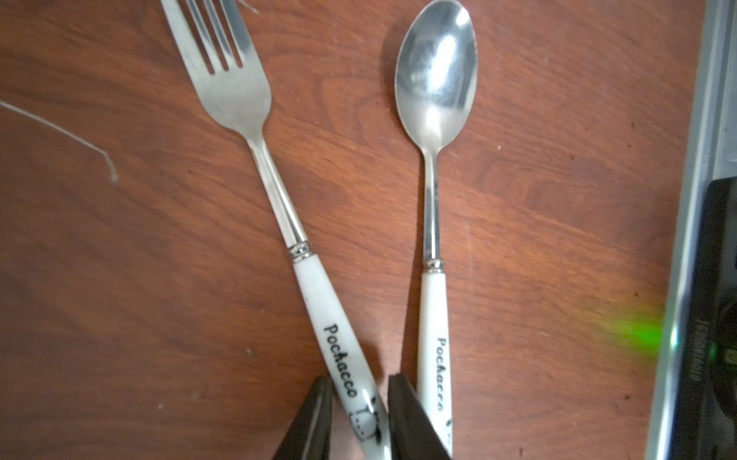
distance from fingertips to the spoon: 12.0 centimetres.
